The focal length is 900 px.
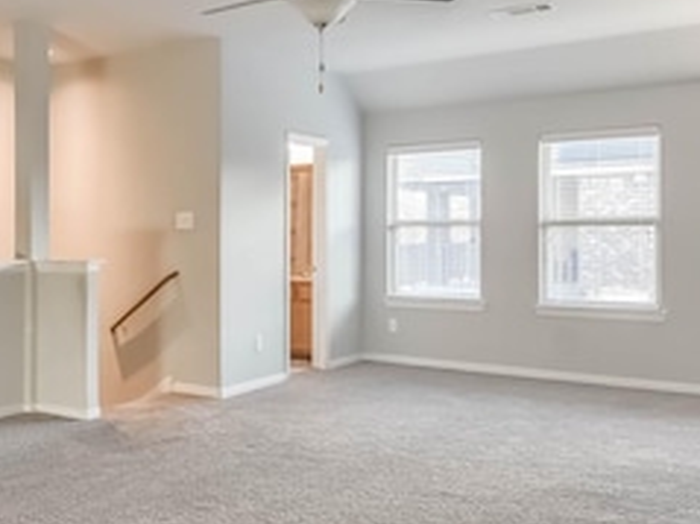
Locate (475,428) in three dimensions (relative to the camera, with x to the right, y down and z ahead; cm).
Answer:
(73, 103, 580)

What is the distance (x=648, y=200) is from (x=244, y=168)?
319 cm

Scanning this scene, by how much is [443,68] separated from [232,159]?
2067mm

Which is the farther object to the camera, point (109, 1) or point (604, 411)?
point (604, 411)

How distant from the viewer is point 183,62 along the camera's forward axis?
664 cm

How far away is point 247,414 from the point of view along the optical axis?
19.7 ft

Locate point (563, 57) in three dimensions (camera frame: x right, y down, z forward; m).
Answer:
(1.57, -1.57, 7.24)

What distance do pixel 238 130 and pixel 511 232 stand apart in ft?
8.65

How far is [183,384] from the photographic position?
6761 millimetres

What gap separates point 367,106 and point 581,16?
2.60 meters

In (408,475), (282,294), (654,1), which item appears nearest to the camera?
(408,475)

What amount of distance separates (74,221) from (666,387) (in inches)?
191

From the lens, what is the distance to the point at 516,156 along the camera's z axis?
800cm

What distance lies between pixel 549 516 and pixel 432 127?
484 centimetres

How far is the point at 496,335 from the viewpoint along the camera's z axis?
26.6 feet

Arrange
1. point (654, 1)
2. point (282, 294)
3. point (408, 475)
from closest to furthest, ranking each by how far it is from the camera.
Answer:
point (408, 475) → point (654, 1) → point (282, 294)

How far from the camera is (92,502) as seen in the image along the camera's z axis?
3.95 metres

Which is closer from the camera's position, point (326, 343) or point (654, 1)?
point (654, 1)

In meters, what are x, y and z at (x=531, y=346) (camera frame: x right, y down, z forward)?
(1.46, 0.71, 7.97)

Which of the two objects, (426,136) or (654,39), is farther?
(426,136)

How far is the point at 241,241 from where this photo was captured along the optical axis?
268 inches

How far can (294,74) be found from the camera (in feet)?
24.5

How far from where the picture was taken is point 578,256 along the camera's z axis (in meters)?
7.84
